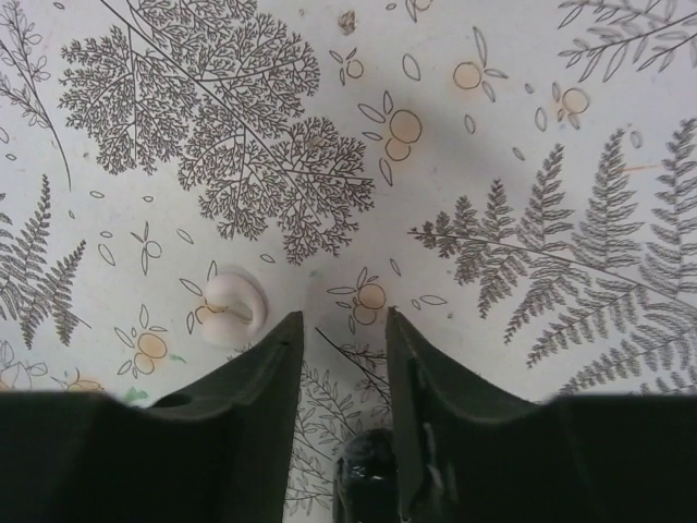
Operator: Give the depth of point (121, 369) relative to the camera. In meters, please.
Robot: 0.182 m from the camera.
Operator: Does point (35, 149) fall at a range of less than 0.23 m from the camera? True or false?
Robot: True.
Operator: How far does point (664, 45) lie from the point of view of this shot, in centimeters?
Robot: The depth is 12.3 cm.
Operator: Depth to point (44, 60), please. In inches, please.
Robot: The camera is 6.0 in from point (44, 60).
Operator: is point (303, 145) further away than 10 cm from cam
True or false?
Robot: True.
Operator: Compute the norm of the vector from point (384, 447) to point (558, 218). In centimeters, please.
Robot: Close to 9.9 cm.
